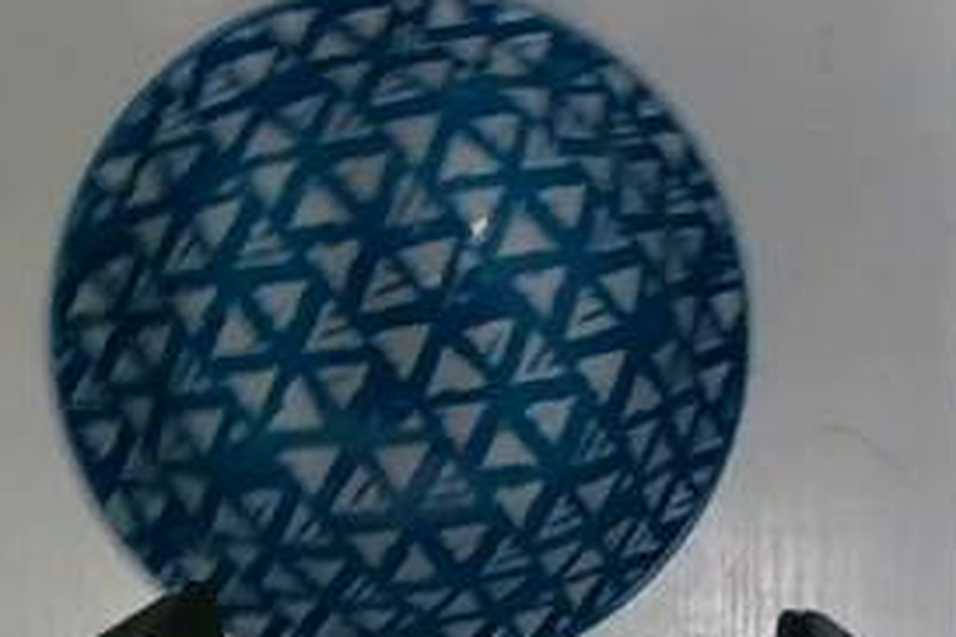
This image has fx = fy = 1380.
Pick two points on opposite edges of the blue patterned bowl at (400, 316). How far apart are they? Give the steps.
Real span ≈ 11.5 cm
Edges: (54, 330), (744, 330)
Span in the image = 744 − 54 = 690 px
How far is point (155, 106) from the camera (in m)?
0.227
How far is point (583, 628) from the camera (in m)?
0.228
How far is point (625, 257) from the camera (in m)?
0.257
